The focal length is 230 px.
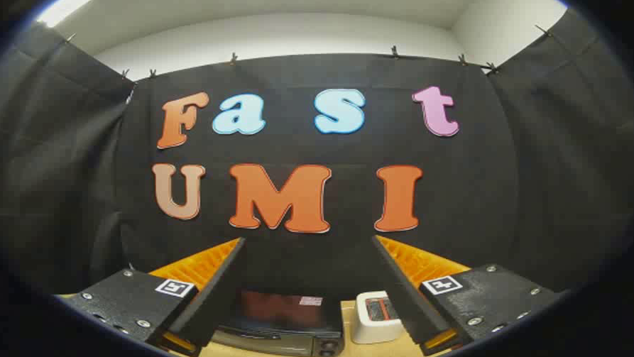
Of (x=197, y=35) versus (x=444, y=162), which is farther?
(x=197, y=35)

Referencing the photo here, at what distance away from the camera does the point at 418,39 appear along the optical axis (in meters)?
1.882

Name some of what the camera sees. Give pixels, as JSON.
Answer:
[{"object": "dark toaster oven", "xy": [282, 325]}, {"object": "small white appliance", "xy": [376, 318]}]

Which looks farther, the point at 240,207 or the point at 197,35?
the point at 197,35

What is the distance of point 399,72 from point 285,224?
2.880 ft

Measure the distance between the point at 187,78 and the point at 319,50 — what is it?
1.341 m

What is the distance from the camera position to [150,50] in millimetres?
1680

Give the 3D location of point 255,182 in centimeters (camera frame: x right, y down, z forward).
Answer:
(-22.6, 2.0, 83.4)

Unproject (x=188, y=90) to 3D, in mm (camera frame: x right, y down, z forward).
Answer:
(-612, -469, 909)

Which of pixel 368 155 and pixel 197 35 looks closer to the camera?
pixel 368 155

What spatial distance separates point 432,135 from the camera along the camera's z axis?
0.842 metres

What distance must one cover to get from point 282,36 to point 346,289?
7.509 feet

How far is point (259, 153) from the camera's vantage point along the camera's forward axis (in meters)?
0.858

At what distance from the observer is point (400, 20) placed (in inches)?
75.08

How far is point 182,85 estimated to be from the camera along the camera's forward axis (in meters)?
0.914

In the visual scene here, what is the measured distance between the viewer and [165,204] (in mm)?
872

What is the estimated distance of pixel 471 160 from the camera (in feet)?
2.716

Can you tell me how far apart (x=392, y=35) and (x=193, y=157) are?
2.276 meters
